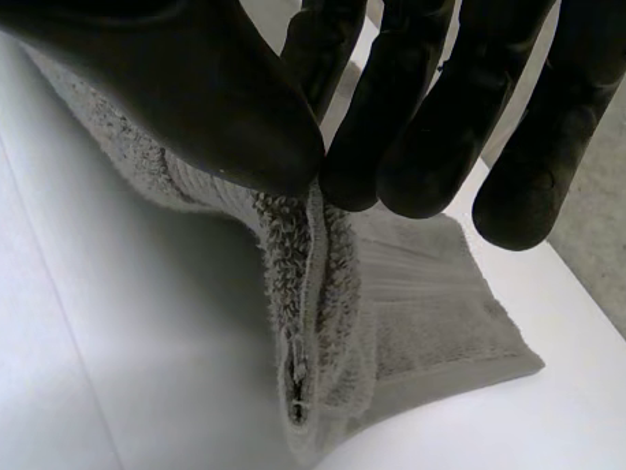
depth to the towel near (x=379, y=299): 35.7 cm.
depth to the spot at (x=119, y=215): 28.3 cm.
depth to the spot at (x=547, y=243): 61.8 cm.
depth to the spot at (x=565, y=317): 51.5 cm.
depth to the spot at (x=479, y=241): 51.8 cm.
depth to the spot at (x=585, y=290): 59.4 cm.
